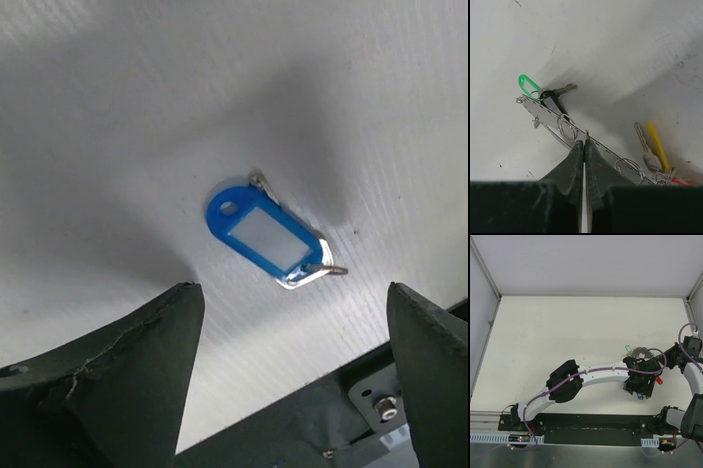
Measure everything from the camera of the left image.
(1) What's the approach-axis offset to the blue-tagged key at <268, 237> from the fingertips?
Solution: About 0.013m.
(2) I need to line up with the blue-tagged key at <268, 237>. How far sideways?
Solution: 0.009m to the left or so.
